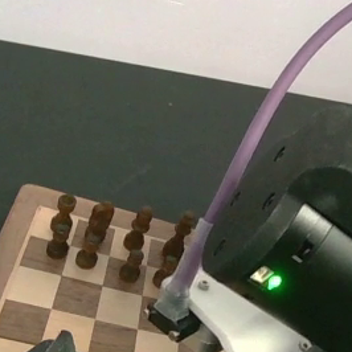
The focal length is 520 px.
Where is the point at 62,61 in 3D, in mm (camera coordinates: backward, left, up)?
(-645, 135, 138)

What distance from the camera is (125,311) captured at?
14.88 inches

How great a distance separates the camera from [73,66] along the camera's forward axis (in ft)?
2.116

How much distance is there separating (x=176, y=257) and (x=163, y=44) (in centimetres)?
38.3

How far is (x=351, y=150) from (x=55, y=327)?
26.9cm

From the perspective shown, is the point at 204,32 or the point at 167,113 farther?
the point at 204,32

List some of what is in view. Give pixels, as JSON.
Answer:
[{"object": "purple cable", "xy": [323, 35]}]

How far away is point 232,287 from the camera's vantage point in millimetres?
161

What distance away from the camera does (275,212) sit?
0.147 m

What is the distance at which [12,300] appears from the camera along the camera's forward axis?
35.8 centimetres

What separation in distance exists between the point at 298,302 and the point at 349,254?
22 mm

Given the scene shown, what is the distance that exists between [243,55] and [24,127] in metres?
0.360

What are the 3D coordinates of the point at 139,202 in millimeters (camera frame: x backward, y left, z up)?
(-502, 34, -26)

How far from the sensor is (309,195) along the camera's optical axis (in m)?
0.145

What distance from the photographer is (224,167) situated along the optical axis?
0.585 m

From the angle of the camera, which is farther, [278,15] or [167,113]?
[278,15]

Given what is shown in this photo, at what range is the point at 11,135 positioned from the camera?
51.9 cm

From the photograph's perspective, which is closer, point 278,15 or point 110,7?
point 110,7
